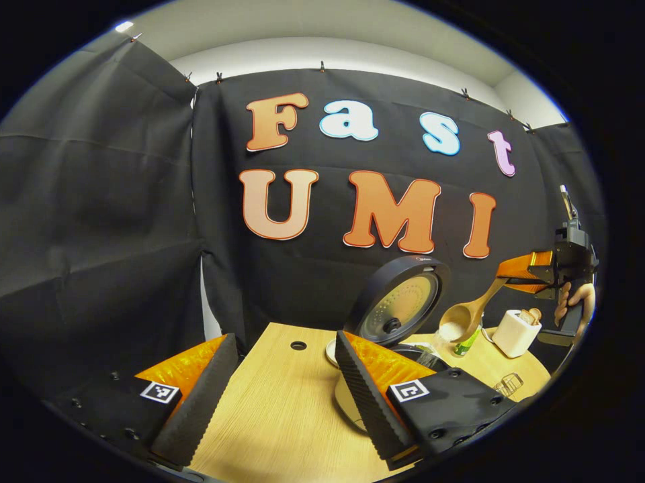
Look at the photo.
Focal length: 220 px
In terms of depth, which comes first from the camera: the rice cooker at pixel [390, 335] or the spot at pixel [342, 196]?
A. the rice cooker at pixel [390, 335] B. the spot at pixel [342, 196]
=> A.
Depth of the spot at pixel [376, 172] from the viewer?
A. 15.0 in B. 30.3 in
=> B.
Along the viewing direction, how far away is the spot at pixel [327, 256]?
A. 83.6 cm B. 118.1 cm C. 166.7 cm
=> A.
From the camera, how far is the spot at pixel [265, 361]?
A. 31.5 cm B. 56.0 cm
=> B.
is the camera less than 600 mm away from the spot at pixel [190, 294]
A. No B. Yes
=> A.
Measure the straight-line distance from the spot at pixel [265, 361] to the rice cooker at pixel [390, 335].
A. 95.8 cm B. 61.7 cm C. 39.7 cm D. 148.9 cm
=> C.
